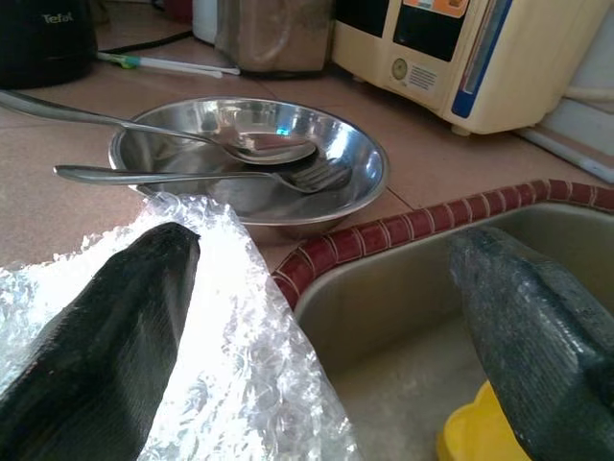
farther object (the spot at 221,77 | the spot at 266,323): The spot at 221,77.
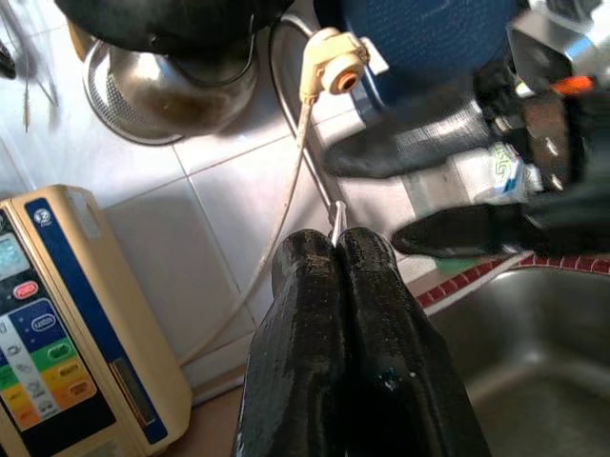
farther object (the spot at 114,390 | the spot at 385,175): The spot at 114,390.
